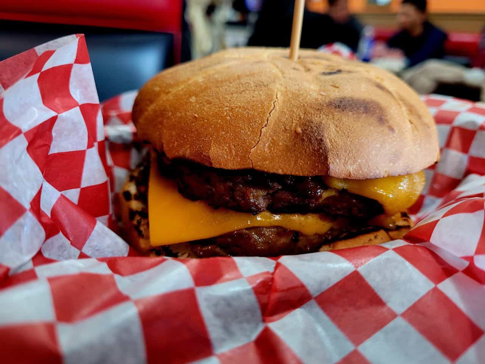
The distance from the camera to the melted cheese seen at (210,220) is 18.2 cm.
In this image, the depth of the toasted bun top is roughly 16.8 cm.
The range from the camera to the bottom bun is 18.0 cm.
